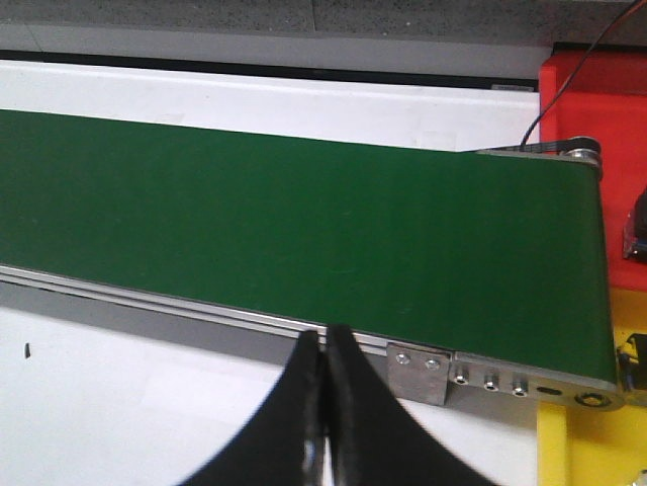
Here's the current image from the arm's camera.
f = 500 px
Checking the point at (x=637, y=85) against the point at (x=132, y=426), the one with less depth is the point at (x=132, y=426).
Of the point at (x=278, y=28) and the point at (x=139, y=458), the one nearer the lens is the point at (x=139, y=458).
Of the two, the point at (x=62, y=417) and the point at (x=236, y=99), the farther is the point at (x=236, y=99).
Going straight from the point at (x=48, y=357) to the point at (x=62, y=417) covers 5.1 cm.
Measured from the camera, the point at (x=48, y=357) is 36.3 cm away.
